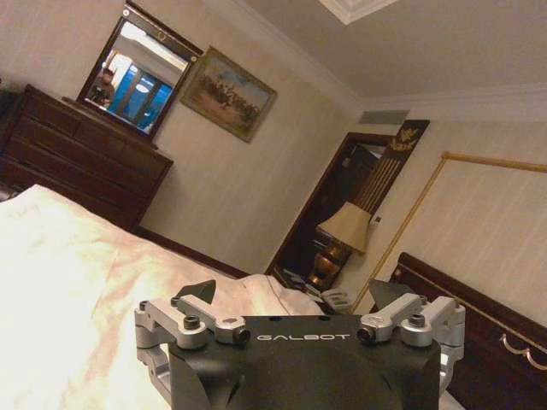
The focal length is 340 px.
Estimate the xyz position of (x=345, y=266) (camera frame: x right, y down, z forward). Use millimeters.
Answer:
(597, 475, 2792)

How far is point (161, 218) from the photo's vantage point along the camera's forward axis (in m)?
3.368

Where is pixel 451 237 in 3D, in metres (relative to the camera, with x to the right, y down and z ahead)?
(1.111, 0.181, 2.089)

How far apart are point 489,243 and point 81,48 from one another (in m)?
3.323

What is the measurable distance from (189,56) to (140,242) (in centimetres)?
219.8

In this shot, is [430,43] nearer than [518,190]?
No

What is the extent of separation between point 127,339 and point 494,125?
2443 mm

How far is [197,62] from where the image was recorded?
3.098 meters

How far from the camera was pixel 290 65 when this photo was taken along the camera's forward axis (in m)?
3.389

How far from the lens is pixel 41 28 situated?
2.660 m

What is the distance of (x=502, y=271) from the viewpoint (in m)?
1.747

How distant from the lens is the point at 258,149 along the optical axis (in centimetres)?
351.0

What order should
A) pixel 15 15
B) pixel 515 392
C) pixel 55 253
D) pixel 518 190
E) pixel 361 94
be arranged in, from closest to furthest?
pixel 55 253 → pixel 515 392 → pixel 518 190 → pixel 15 15 → pixel 361 94

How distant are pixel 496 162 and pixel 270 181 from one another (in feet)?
6.954

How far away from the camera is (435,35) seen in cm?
212.4

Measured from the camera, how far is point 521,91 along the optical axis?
2127mm

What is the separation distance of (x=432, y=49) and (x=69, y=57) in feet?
9.244

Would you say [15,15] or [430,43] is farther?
[15,15]

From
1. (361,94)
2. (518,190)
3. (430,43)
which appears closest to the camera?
(518,190)

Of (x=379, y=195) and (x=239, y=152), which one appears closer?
(x=379, y=195)

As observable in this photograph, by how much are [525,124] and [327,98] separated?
6.446ft

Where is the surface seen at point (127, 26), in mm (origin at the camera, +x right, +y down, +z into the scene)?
(-1229, -1542, 2817)

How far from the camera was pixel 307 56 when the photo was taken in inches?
133.55
